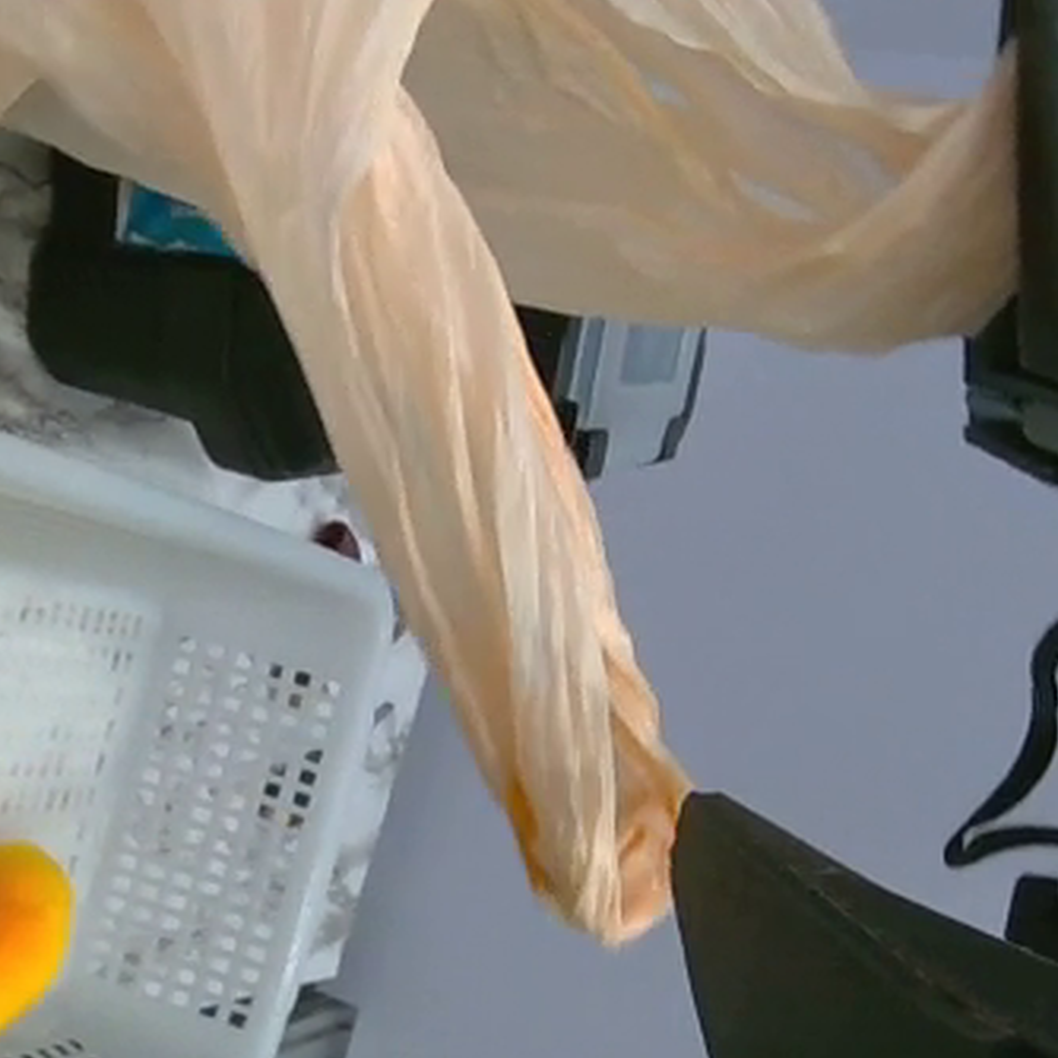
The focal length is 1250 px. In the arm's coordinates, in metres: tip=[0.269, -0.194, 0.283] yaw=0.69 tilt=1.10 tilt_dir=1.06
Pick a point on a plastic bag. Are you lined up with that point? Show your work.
Plastic bag: at (533, 106)
Going straight down, the gripper lands: left of the picture
Error right in the picture ≈ 0.136 m
Error up in the picture ≈ 0.061 m
Picture right, in the arm's axes = (cos(yaw), sin(yaw)) = (cos(0.69), sin(0.69)) = (0.771, 0.637)
Picture up, in the arm's axes = (-sin(yaw), cos(yaw)) = (-0.637, 0.771)
Move = error right × picture right + error up × picture up = 0.136 × (0.771, 0.637) + 0.061 × (-0.637, 0.771) = (0.066, 0.134) m
Goal = tip + move = (0.269, -0.194) + (0.066, 0.134) = (0.335, -0.060) m
Distance to move = √(0.066² + 0.134²) = 0.149 m
Lined up (within 0.02 m)? 0.149 ≥ 0.02, so no
